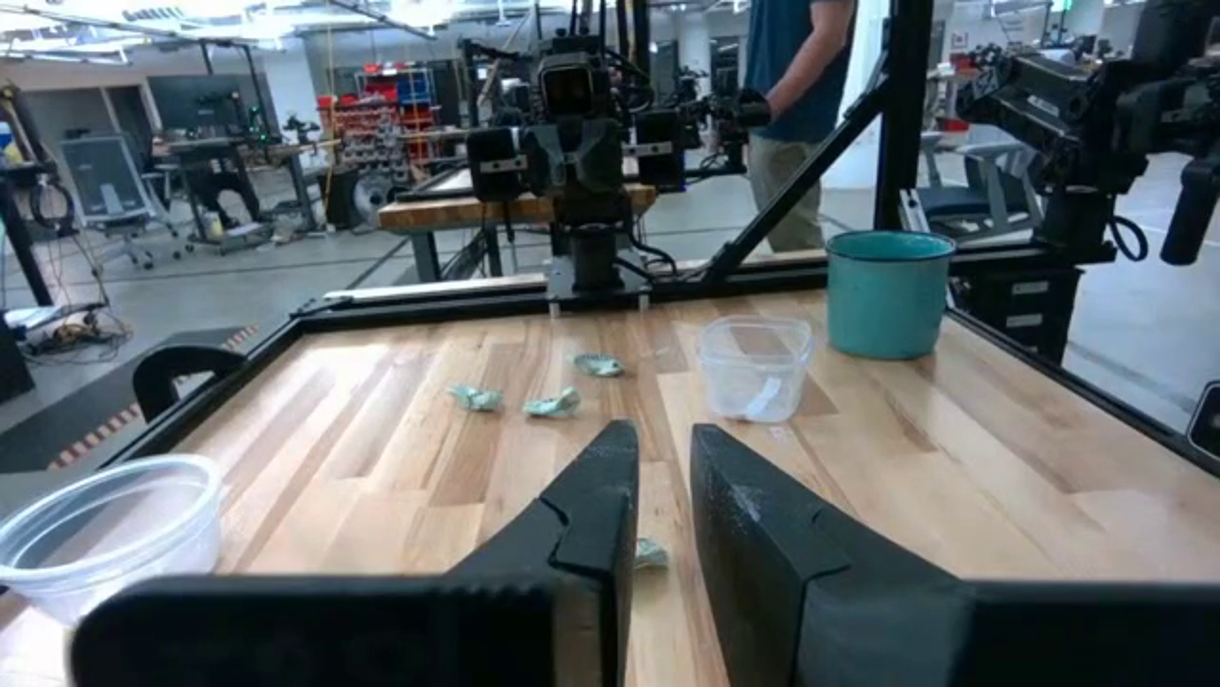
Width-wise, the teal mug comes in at 3.8 inches.
